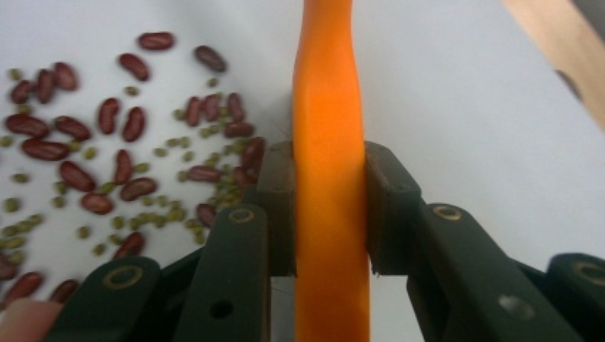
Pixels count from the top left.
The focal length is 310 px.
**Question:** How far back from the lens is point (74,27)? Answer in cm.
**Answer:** The distance between the lens and point (74,27) is 14.1 cm.

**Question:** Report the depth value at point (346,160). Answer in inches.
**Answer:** The range from the camera to point (346,160) is 3.1 in.

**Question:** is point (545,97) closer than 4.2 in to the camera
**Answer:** No

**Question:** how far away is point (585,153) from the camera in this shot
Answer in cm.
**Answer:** Point (585,153) has a depth from the camera of 22.1 cm.

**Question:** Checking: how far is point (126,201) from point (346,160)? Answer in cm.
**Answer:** The vector from point (126,201) to point (346,160) has a length of 10.6 cm.

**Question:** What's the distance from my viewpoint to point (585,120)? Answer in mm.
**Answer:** In camera coordinates, point (585,120) has a depth of 226 mm.

